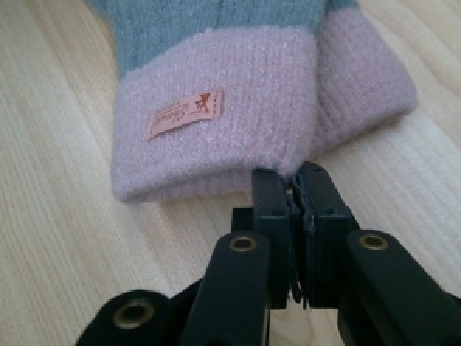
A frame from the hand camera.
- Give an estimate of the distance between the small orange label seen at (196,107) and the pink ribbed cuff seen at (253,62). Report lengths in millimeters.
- My estimate is 26 millimeters.
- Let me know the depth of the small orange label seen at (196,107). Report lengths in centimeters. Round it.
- Maybe 12 centimeters.
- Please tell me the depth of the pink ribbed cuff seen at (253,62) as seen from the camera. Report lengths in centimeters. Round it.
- The pink ribbed cuff seen at (253,62) sits about 12 centimeters away.
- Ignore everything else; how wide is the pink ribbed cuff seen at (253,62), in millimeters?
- Close to 74 millimeters.
